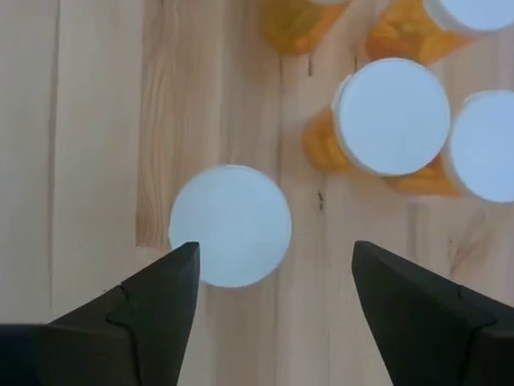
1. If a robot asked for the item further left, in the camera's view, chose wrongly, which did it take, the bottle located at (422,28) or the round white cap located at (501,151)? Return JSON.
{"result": "the round white cap"}
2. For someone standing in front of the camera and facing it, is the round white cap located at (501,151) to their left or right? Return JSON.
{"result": "left"}
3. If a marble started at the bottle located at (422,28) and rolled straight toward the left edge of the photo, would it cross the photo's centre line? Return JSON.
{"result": "yes"}
